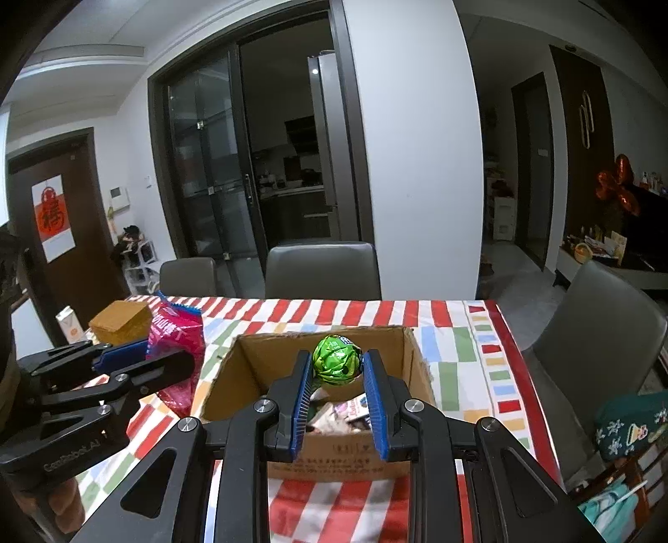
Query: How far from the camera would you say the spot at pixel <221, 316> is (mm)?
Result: around 681 millimetres
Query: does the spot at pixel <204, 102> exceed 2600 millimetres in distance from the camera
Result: no
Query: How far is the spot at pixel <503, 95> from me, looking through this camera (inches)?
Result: around 81.6 inches
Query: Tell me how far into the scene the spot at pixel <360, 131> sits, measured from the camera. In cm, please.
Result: around 110.4 centimetres
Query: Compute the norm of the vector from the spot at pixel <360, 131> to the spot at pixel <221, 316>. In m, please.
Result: around 1.053 metres
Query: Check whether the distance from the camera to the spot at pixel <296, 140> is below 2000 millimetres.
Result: no
